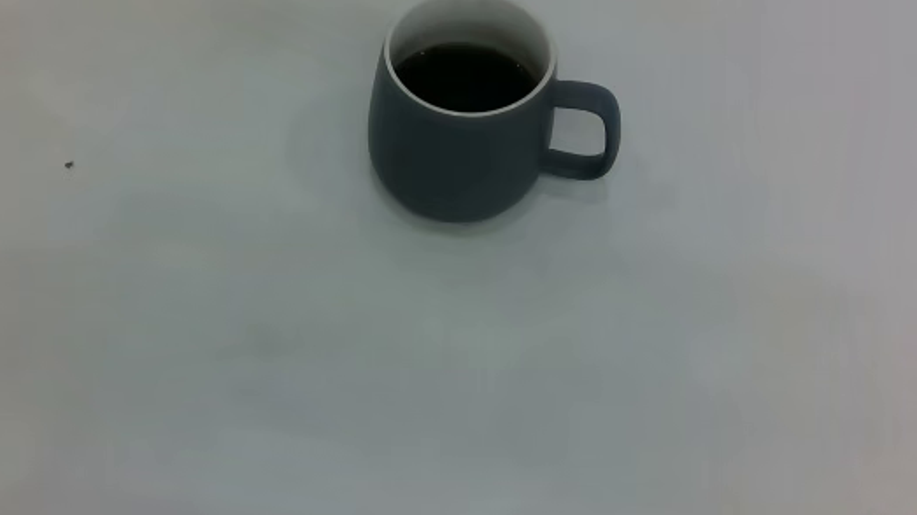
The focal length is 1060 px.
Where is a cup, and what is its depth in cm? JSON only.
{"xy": [463, 151], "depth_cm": 51.3}
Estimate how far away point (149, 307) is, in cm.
54.5
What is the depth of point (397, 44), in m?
0.54
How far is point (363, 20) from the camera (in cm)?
64.4
